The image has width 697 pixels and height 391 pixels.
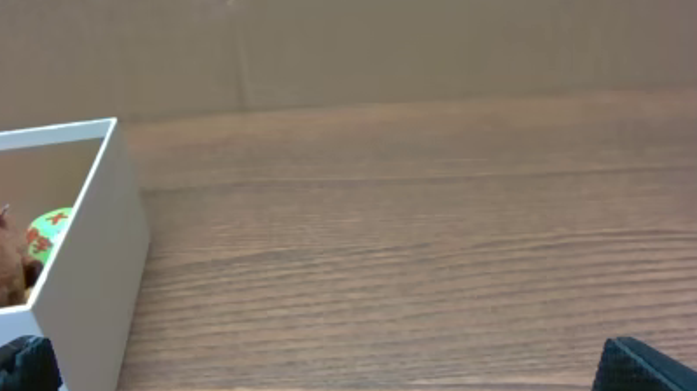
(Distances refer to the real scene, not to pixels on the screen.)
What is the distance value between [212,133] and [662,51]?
0.480 m

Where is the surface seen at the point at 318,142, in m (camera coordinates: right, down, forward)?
(-0.030, -0.053, 0.556)

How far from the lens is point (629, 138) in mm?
525

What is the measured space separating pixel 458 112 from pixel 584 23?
0.508ft

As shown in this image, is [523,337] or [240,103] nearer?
[523,337]

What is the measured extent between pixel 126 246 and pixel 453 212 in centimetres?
24.0

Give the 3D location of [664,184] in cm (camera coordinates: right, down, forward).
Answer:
(24.9, -1.0, 45.9)

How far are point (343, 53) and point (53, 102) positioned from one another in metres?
0.329

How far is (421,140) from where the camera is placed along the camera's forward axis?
1.794 ft

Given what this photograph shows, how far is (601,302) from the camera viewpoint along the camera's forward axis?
354 mm

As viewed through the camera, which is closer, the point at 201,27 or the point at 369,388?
the point at 369,388

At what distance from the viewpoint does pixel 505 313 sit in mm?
351

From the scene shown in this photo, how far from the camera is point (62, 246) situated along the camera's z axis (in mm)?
260

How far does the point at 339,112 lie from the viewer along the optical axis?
24.18 inches

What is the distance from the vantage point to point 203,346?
340 mm

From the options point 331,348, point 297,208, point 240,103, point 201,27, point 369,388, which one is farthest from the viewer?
point 240,103

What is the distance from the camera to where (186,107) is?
62.1 cm

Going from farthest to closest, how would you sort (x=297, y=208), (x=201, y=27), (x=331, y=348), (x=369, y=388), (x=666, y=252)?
(x=201, y=27) > (x=297, y=208) > (x=666, y=252) > (x=331, y=348) > (x=369, y=388)

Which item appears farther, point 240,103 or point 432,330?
point 240,103

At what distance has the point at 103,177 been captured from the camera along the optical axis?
33.7 centimetres

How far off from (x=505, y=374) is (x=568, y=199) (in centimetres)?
18.6

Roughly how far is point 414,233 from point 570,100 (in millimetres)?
288

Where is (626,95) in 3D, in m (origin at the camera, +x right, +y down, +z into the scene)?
(0.290, -0.106, 0.602)
